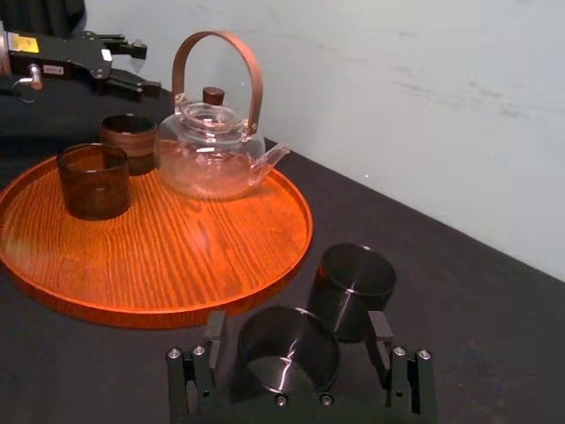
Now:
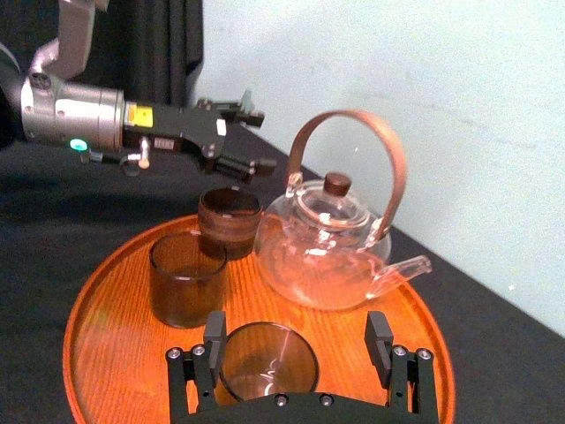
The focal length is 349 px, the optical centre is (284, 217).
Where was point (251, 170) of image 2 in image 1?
[138, 89]
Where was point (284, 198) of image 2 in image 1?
[174, 116]
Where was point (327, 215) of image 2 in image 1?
[210, 120]
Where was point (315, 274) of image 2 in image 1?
[206, 170]
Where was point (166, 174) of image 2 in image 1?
[62, 117]
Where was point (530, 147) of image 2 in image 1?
[364, 61]
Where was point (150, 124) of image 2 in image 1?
[36, 51]
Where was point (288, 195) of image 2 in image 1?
[177, 113]
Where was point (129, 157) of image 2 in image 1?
[21, 80]
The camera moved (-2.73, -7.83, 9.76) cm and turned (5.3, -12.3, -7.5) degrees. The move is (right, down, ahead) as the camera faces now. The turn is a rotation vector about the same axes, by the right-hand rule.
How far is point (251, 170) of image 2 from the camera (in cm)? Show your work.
Same point in image 1: (138, 89)
Lens distortion: small
With the camera's turn undone = (138, 89) rotated by (-5.3, 12.3, 7.5) degrees = (237, 119)
Parallax in y = 119 - 170 = -51 px
Pixels from centre = 119 - 217 = -98 px
Depth = (focal length * move down - pixels from centre * move ahead) / parallax = (349 * (-7.83) - (-98) * 9.76) / (-51) = (-2732.67 - (-956.48)) / (-51) = -1776.19 / (-51) = 34.8 cm
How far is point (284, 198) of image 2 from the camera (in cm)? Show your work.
Same point in image 1: (174, 116)
Lens distortion: small
With the camera's turn undone = (174, 116) rotated by (-5.3, 12.3, 7.5) degrees = (265, 145)
Parallax in y = 145 - 198 = -53 px
Pixels from centre = 145 - 217 = -72 px
Depth = (focal length * move down - pixels from centre * move ahead) / parallax = (349 * (-7.83) - (-72) * 9.76) / (-53) = (-2732.67 - (-702.72)) / (-53) = -2029.95 / (-53) = 38.3 cm
